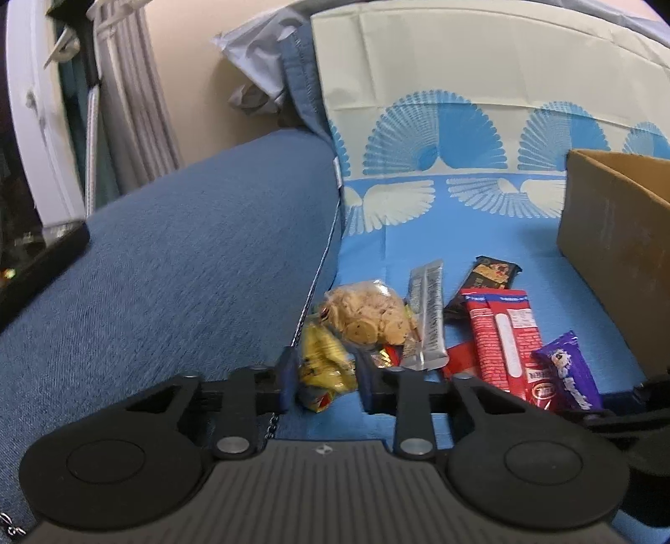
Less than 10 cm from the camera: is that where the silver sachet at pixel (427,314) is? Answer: No.
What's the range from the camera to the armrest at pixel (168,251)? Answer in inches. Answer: 5.4 in.
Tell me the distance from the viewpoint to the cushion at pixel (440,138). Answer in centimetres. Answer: 50.2 cm.
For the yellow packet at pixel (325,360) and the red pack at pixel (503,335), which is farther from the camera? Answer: The red pack.
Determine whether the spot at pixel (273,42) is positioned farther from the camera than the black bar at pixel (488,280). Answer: Yes.
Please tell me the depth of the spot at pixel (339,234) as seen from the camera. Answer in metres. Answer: 0.462 m.
